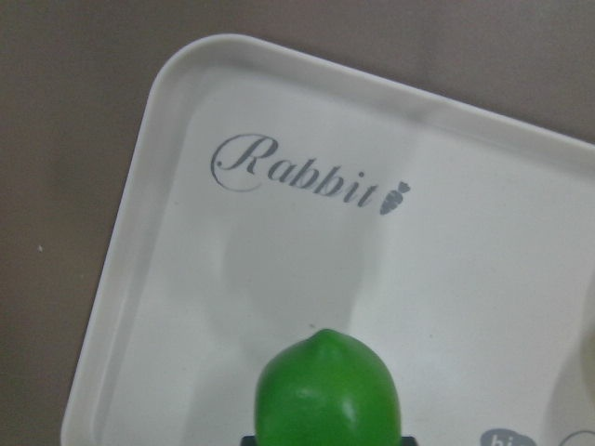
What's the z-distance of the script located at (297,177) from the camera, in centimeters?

19.1

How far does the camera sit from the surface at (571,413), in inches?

7.9

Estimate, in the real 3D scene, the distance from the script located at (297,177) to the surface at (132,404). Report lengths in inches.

5.2

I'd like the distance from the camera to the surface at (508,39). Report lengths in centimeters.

18.5

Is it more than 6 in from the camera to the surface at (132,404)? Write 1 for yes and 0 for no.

1

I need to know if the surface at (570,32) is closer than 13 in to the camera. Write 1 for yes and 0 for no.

1

